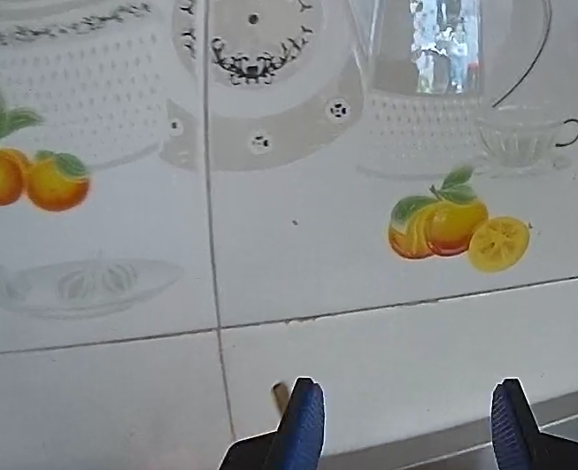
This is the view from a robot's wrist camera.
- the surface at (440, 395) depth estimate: 35.3 centimeters
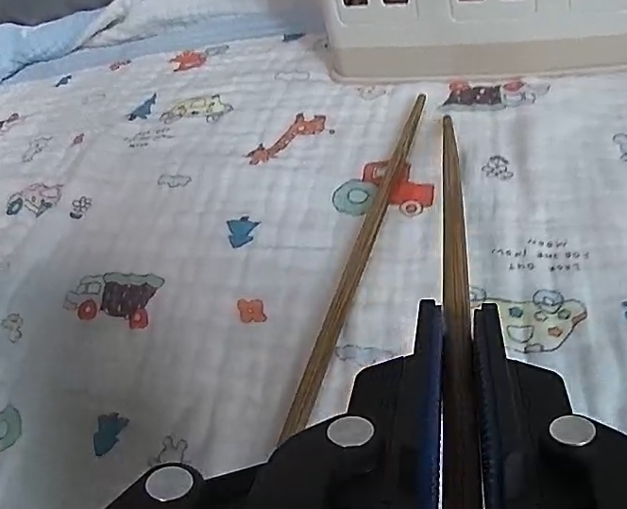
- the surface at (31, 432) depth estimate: 21.5 centimeters
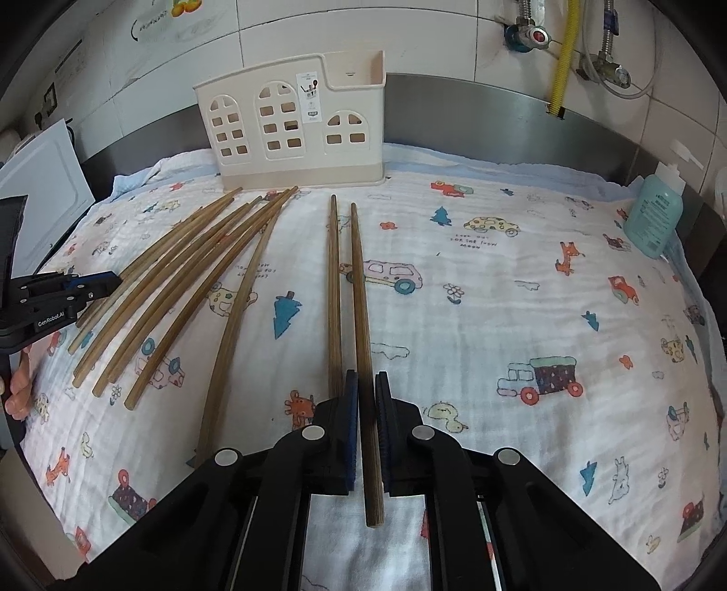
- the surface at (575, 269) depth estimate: 18.1 centimeters
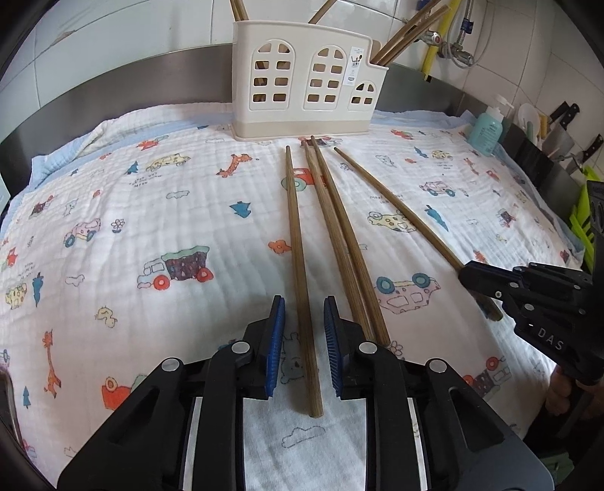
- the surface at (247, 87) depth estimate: 19.5 centimeters
